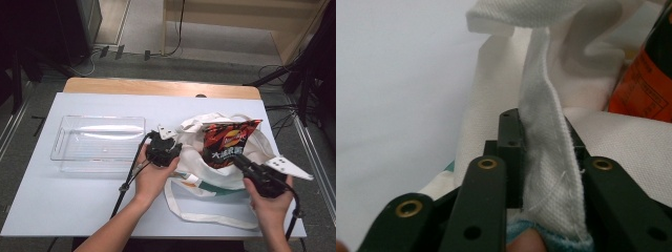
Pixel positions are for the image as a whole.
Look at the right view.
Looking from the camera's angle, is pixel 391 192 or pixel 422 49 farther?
pixel 422 49

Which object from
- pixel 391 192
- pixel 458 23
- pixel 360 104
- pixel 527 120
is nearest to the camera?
pixel 527 120

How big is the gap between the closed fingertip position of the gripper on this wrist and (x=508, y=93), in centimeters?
4.0

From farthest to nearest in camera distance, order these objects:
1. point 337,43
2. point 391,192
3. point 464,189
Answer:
point 337,43 > point 391,192 > point 464,189

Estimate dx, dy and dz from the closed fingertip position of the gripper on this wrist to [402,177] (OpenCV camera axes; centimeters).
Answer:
(-8.1, 3.3, 4.4)

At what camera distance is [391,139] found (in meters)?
0.169

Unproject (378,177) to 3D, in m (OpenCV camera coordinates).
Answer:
(-0.084, 0.035, 0.154)

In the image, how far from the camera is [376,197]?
14.7 centimetres

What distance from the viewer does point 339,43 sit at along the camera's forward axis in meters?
0.214

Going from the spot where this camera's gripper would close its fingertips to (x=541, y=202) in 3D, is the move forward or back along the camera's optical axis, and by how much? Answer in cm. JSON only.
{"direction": "back", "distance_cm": 3.6}

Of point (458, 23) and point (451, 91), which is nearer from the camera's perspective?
point (451, 91)

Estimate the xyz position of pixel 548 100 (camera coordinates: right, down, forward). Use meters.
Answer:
(0.017, -0.010, 0.086)

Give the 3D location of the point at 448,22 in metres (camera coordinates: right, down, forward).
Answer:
(-0.060, -0.112, 0.248)

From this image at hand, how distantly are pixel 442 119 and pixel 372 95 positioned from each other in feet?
0.205

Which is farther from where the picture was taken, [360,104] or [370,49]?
[370,49]

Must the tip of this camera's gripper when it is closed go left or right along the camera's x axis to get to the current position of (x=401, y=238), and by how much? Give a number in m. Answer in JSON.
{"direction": "left", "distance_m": 0.035}

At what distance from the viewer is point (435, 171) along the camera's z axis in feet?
0.526

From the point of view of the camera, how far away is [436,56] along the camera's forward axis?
0.218m

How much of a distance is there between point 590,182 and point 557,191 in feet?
0.040

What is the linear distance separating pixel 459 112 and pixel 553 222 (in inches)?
5.33

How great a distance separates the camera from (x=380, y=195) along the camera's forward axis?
5.83 inches

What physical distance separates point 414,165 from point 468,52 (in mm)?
122

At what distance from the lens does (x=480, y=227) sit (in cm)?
5.1

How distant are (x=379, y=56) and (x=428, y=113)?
8.2 centimetres

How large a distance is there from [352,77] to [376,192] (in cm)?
10.7

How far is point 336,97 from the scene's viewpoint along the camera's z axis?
183mm

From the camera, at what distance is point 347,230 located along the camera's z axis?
0.136 m
